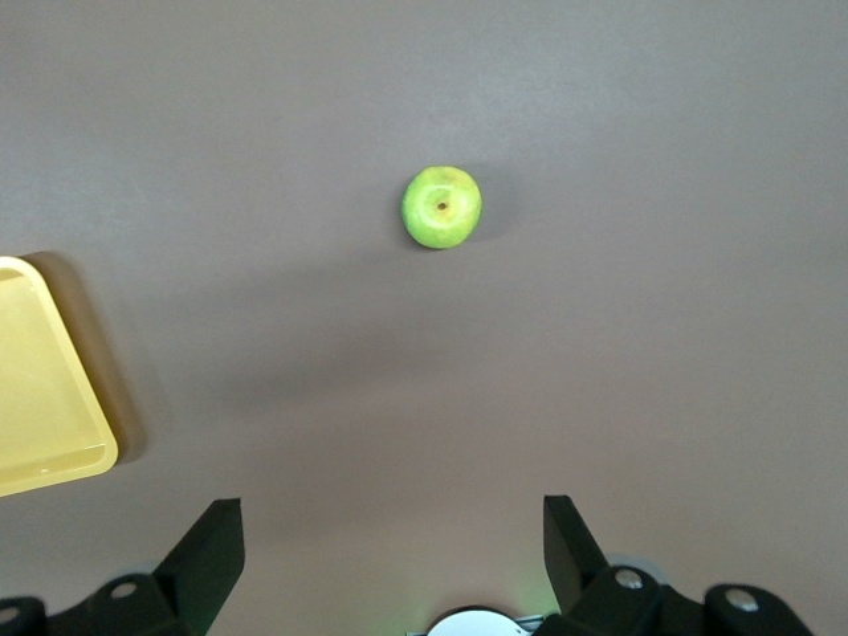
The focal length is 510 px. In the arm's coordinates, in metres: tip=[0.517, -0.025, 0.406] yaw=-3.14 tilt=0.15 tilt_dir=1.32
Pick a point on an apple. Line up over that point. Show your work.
Apple: pixel (443, 199)
Spot straight below the gripper: (427, 279)
Offset right in the picture ≈ 0.018 m
Offset up in the picture ≈ 0.087 m
Picture right, in the arm's axes = (cos(yaw), sin(yaw)) = (cos(-3.14), sin(-3.14)) = (-1.000, -0.002)
Picture up, in the arm's axes = (-sin(yaw), cos(yaw)) = (0.002, -1.000)
Move = offset right · picture right + offset up · picture up = 0.018 · (-1.000, -0.002) + 0.087 · (0.002, -1.000) = (-0.018, -0.087) m
Goal = tip + move = (0.517, -0.025) + (-0.018, -0.087) = (0.499, -0.112) m
Length of the move = √((-0.018)² + (-0.087)²) = 0.089 m
Already lined up (within 0.02 m)? 0.089 ≥ 0.02, so no
